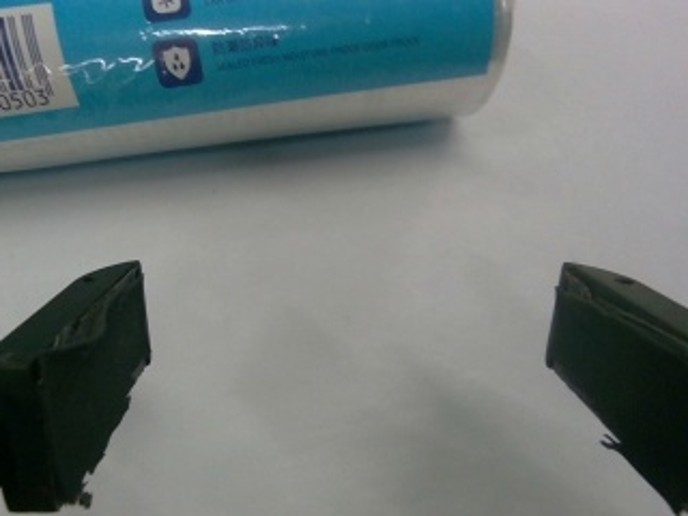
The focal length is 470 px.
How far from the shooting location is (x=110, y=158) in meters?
0.143

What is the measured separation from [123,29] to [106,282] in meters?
0.074

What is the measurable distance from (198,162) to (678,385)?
142 mm

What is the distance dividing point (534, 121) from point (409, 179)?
0.195 feet

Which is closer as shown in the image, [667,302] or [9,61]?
[667,302]

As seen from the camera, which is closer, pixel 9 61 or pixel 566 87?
pixel 9 61

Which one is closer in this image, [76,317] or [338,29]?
[76,317]

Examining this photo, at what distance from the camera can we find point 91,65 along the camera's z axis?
0.381 ft

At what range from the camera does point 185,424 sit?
115mm

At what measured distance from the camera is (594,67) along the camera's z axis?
0.204 meters

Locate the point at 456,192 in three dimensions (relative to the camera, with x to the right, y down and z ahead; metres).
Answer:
(0.038, -0.022, 0.161)

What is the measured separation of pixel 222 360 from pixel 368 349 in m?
0.040

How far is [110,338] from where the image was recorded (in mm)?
74

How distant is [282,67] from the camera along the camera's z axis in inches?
5.02

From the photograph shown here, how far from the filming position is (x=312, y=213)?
0.151 metres

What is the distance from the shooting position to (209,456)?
11.2cm

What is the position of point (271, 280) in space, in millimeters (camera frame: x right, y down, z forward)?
(-22, 7, 137)

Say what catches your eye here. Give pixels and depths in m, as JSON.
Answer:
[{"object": "blue roll", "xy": [175, 74], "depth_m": 0.122}]
